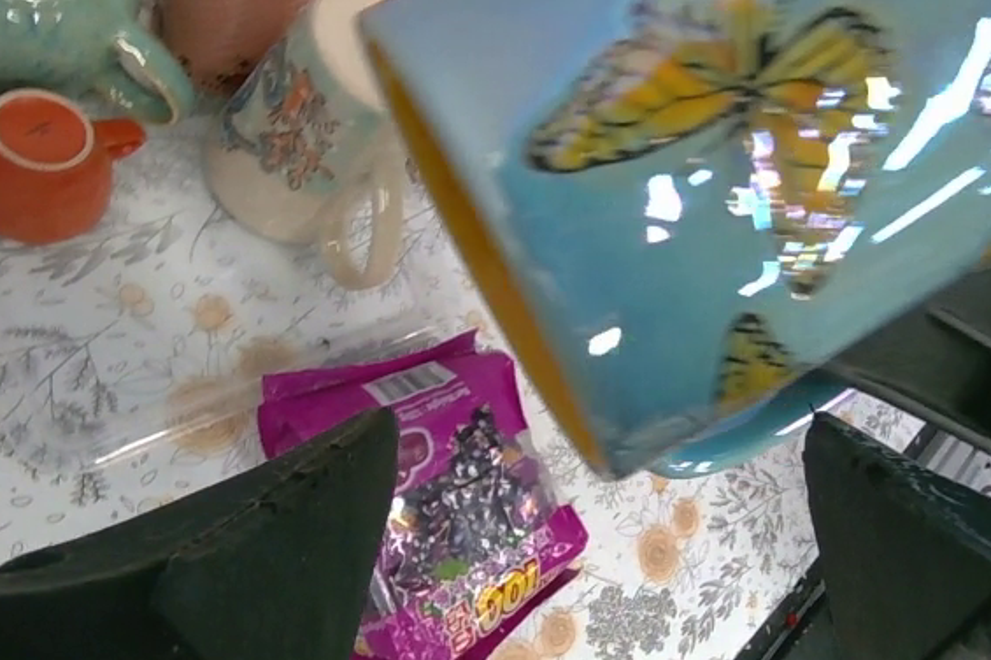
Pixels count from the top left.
> Splitting the image down the middle, would the right piece hold more or less of the orange mug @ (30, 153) than the left piece?
Options: less | more
less
> In a 180-degree rotated copy of this photo, is the gripper to the right of the orange mug?
Options: yes | no
no
